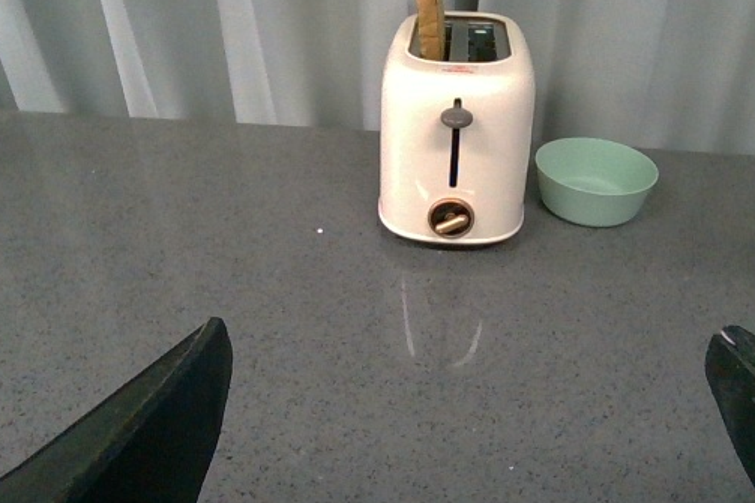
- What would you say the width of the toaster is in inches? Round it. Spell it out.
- five inches
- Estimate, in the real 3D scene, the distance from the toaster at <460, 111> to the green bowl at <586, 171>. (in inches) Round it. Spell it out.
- ten inches
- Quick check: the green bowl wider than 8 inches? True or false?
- false
